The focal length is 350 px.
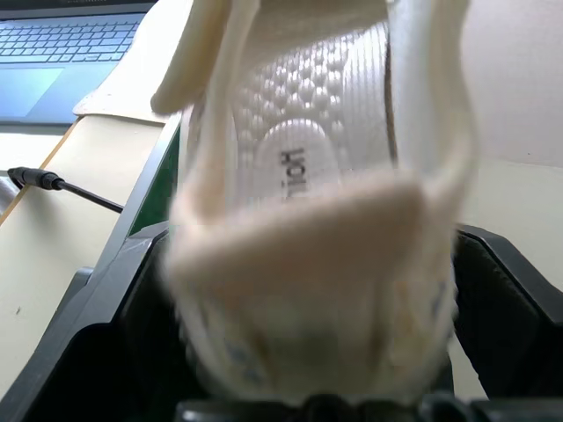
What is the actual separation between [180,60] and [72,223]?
14.0cm

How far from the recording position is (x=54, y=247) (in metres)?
0.172

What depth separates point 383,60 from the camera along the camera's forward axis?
0.240 feet

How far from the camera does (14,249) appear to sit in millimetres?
175

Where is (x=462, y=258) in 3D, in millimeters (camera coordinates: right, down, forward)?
(40, 10, 75)

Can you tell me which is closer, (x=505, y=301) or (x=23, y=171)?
(x=505, y=301)

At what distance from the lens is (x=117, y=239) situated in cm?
10.2

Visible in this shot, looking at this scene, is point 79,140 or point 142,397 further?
point 79,140

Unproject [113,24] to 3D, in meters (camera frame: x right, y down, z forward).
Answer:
(-0.221, -0.251, 0.451)

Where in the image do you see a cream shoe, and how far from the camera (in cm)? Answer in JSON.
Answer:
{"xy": [309, 236], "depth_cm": 6.7}

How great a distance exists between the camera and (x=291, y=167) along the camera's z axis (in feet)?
0.241

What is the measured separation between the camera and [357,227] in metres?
0.067

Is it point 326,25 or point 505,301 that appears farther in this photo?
point 326,25

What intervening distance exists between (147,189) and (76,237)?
87mm

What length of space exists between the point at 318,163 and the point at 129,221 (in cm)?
6.5

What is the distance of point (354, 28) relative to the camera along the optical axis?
0.082m

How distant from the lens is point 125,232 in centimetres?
10.3
